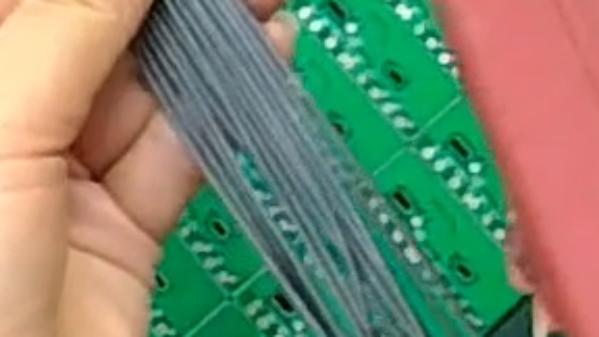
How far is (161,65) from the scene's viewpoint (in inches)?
8.94

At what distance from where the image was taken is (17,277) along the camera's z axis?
0.192 metres

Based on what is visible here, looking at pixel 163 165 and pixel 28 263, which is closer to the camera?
pixel 28 263

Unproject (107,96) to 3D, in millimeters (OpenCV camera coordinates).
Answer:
(-34, -13, 232)

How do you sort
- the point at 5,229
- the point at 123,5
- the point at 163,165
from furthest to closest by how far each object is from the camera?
1. the point at 163,165
2. the point at 123,5
3. the point at 5,229

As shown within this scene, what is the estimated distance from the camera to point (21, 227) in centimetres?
19.4

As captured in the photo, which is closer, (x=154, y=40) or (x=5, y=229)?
(x=5, y=229)

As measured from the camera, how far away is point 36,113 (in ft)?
0.656

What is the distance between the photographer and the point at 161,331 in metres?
0.328

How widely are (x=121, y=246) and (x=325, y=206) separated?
0.040 m

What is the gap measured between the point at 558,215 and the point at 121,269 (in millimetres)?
102

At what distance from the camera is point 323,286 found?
0.733ft

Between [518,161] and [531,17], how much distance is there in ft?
0.056

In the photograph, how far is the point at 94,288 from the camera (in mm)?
225

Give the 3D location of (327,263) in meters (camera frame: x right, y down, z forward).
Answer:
(0.005, 0.016, 0.223)

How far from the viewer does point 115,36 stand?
212 mm

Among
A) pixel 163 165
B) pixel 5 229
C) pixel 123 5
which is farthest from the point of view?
pixel 163 165

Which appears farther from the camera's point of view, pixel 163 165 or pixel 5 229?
pixel 163 165

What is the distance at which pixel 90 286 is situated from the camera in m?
0.224

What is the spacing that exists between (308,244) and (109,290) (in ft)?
0.117

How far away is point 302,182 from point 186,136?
0.022 m

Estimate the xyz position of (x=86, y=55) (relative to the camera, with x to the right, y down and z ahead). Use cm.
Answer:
(-3.4, -1.8, 20.7)
